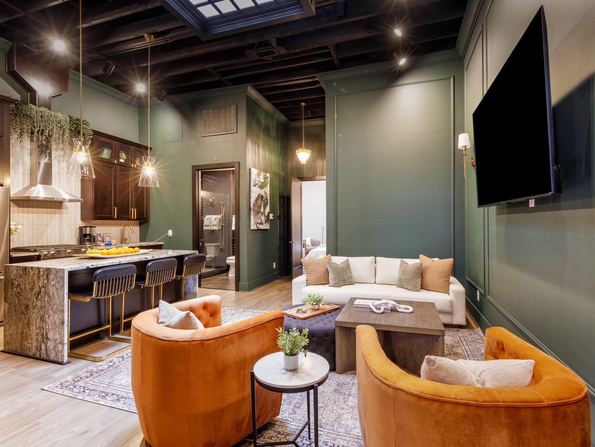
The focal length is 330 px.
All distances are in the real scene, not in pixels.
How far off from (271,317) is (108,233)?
5197 millimetres

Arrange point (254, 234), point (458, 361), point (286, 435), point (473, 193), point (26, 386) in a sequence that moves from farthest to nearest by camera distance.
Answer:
point (254, 234) > point (473, 193) > point (26, 386) > point (286, 435) > point (458, 361)

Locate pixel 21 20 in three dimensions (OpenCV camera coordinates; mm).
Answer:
(-3571, -2633, 4299)

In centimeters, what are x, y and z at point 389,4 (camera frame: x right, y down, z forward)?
(104, -248, 367)

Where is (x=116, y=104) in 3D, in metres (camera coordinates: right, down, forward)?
(-3.38, -2.23, 6.15)

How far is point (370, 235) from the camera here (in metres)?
4.98

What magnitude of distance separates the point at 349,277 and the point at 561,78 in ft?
9.85

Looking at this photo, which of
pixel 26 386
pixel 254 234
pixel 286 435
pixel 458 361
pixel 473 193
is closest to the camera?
pixel 458 361

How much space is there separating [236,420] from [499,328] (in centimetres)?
149

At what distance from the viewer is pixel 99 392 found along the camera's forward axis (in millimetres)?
2444

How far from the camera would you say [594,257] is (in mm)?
1458

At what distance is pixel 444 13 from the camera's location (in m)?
3.82

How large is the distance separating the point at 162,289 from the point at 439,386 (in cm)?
421

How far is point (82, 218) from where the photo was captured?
5345mm

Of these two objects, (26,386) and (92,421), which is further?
(26,386)

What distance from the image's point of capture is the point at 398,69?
15.9 feet

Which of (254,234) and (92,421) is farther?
(254,234)

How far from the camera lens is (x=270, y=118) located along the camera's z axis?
6.95m

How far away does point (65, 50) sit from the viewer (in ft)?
15.5

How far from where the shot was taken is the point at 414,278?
3910mm

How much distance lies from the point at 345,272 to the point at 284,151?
4.20 meters

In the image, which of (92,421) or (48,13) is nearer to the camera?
(92,421)

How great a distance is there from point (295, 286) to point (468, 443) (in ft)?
11.2
